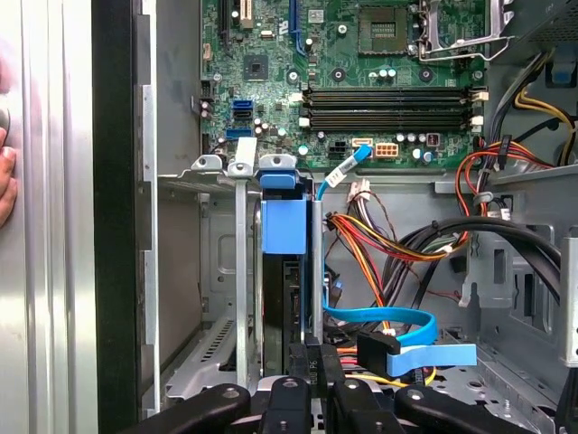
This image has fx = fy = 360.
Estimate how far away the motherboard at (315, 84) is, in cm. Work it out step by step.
Actual size ≈ 24.0 cm
Edges: (201, 84), (483, 84)
Size in the image = 483 − 201 = 282 px
Distance from the camera = focal length × actual size ÷ size in the image = 360 × 24.0 ÷ 282 = 30.6 cm
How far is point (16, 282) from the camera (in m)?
0.342
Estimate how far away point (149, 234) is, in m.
0.166
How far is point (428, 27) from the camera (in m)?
0.297
